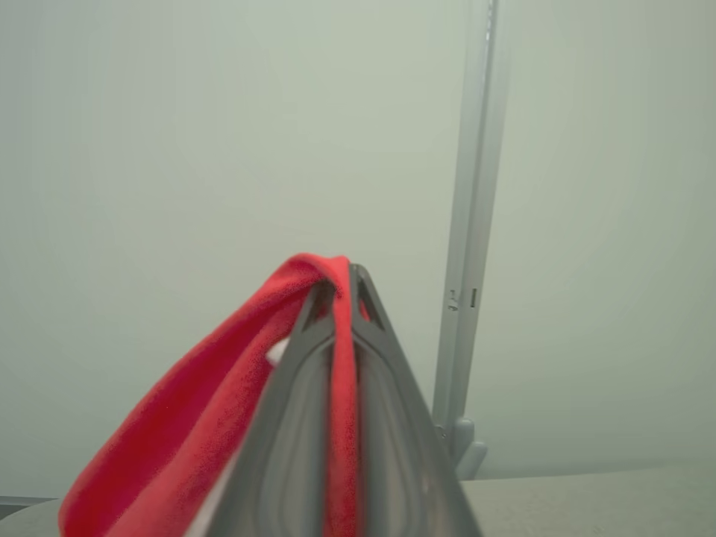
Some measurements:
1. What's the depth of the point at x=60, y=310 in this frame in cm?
47.8 cm
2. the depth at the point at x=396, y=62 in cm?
46.0 cm
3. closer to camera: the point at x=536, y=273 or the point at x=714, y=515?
the point at x=714, y=515
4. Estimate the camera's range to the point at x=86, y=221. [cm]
45.4 cm
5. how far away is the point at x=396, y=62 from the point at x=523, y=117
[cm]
18.0 cm
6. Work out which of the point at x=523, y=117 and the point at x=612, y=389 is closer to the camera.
the point at x=523, y=117
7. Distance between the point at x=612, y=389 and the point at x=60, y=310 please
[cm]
84.0 cm
